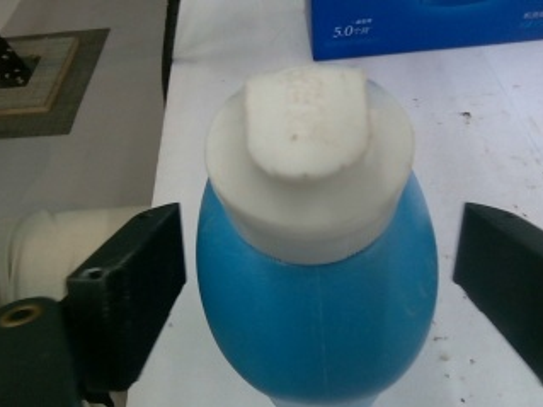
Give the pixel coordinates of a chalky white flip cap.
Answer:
(308, 120)

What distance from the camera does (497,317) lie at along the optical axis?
8.2cm

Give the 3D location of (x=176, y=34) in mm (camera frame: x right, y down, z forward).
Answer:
(-102, -181, 400)

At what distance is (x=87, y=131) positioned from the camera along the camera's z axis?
1228 millimetres

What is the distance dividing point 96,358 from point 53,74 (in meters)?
1.611

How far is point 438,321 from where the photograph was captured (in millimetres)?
216

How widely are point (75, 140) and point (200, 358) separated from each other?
119.2 cm

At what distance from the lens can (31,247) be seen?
409 millimetres

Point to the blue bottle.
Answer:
(320, 298)

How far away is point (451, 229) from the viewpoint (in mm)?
246

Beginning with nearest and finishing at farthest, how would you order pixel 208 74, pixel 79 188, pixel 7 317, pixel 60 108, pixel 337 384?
pixel 7 317 < pixel 337 384 < pixel 208 74 < pixel 79 188 < pixel 60 108

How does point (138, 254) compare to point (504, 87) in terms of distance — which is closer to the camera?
point (138, 254)

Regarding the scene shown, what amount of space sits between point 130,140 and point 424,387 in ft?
3.804

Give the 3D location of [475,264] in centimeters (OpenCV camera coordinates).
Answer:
(5.1, 1.5, 9.0)

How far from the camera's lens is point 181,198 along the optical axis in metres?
0.286

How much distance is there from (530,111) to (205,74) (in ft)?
0.944

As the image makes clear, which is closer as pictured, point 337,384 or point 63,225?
point 337,384

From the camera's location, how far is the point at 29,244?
41.1 cm

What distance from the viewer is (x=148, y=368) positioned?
0.732ft
